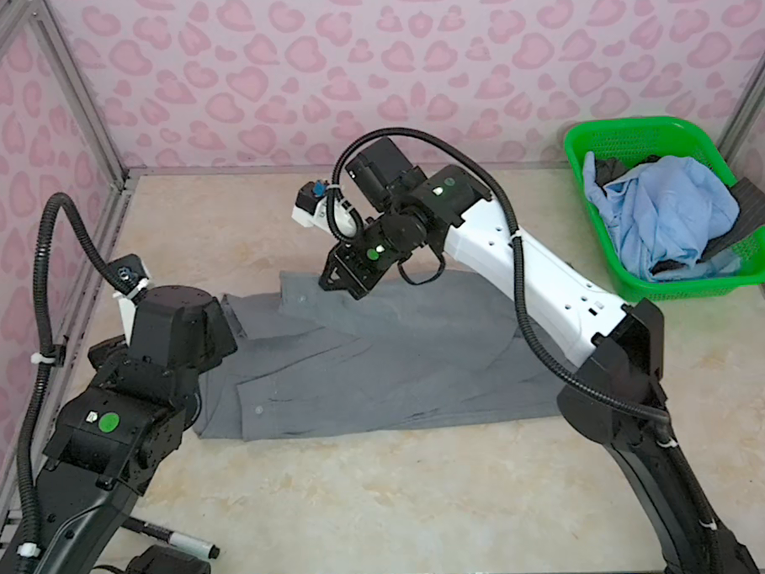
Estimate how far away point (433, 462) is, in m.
0.871
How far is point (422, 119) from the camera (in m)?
1.189
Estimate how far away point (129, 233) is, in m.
1.144
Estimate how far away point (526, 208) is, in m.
1.176
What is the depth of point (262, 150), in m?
1.231
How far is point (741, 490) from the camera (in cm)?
84.7
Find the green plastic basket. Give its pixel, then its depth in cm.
(624, 135), 118.4 cm
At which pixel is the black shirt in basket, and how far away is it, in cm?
(755, 209), 100.9 cm
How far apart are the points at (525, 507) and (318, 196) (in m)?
0.494
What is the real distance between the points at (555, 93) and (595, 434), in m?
0.696
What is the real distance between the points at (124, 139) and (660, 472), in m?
1.049
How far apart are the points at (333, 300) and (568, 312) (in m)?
0.375
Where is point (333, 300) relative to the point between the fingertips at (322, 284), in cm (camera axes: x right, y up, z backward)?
1.3, -2.4, -2.1
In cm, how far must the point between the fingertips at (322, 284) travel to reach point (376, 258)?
12.6
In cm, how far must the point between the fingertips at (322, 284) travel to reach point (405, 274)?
13.3
